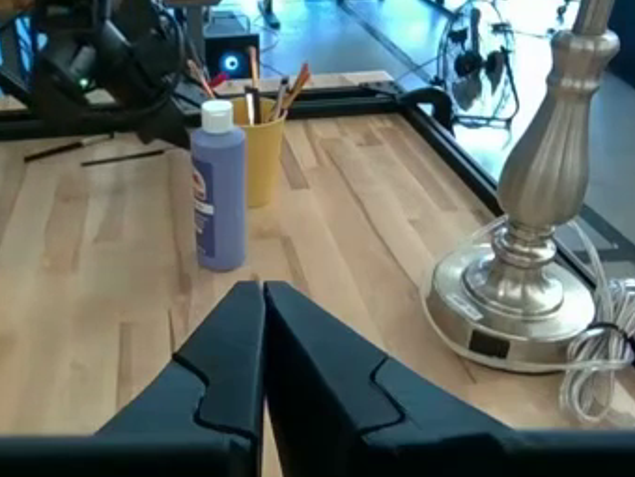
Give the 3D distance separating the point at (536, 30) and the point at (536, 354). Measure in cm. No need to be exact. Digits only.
359
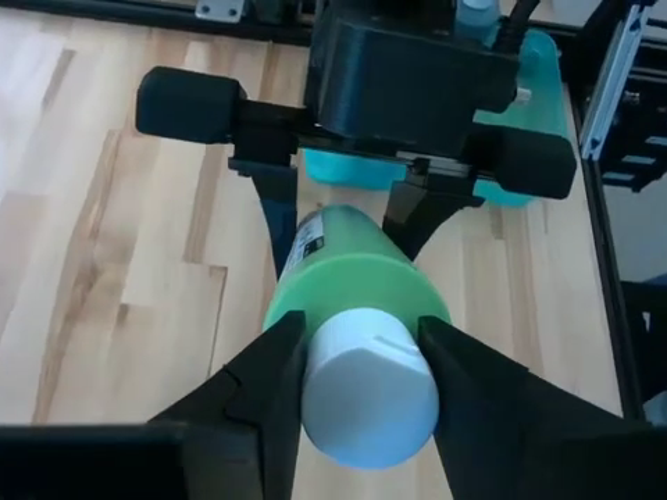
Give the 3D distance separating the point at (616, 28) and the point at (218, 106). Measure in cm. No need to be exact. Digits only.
49
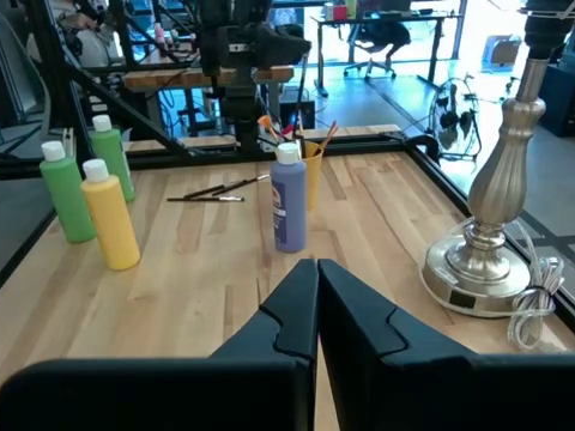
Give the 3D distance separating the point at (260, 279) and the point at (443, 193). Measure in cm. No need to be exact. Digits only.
40
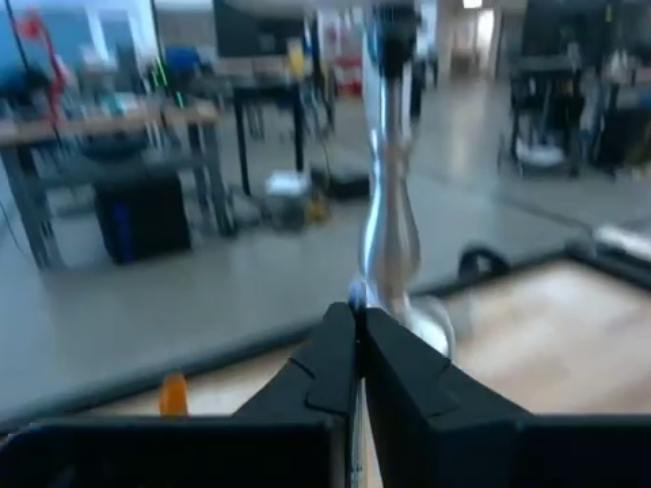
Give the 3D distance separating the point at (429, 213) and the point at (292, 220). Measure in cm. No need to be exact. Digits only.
99
